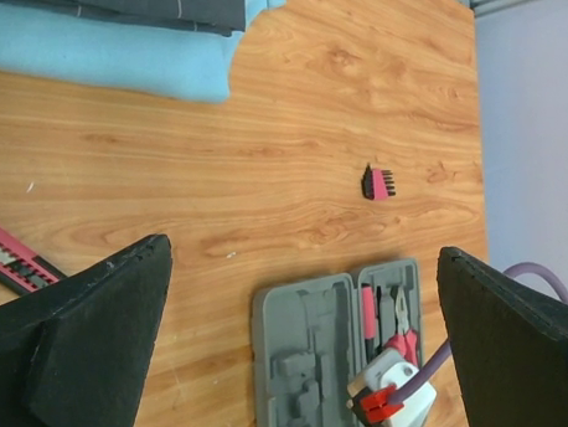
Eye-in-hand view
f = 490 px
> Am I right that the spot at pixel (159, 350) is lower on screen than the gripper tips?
yes
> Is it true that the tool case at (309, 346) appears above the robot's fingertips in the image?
no
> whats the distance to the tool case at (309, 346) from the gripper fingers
0.340 m
